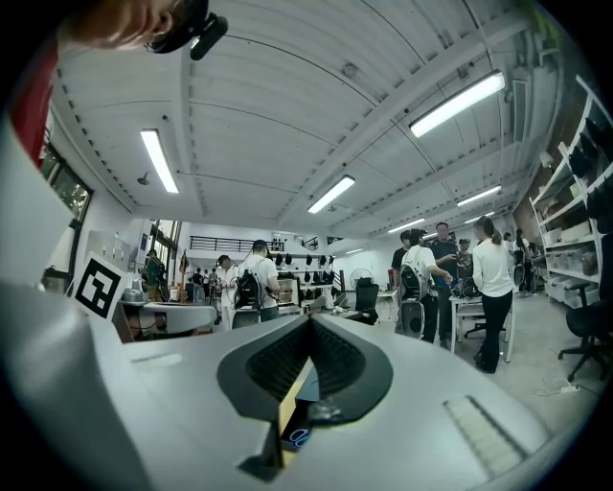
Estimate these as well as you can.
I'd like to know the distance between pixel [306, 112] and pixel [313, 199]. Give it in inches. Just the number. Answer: 72.0
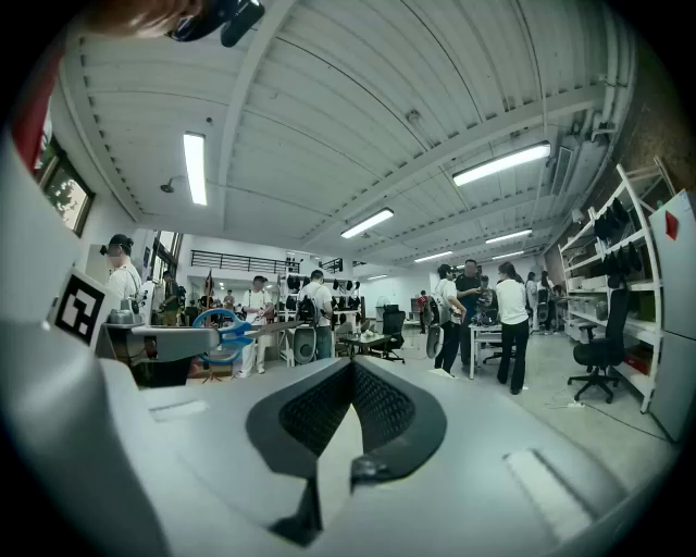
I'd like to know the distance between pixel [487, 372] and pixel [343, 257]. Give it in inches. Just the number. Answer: 163.6
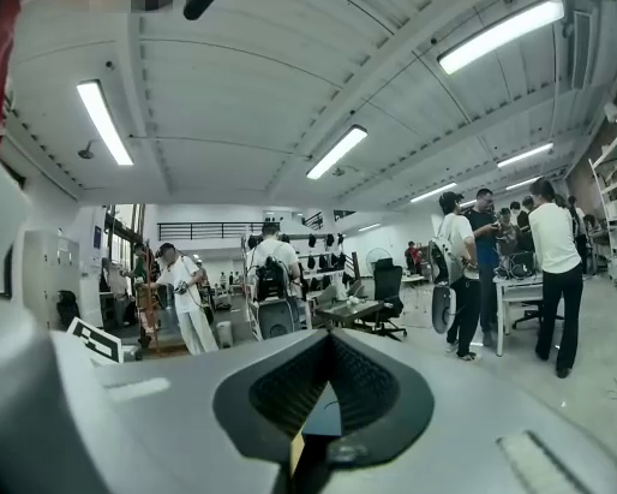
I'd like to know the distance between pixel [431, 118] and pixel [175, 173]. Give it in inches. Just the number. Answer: 150.6
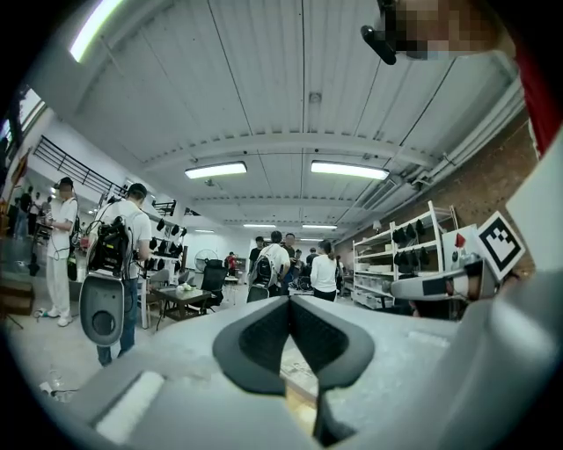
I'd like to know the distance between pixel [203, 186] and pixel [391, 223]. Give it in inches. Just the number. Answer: 166.8
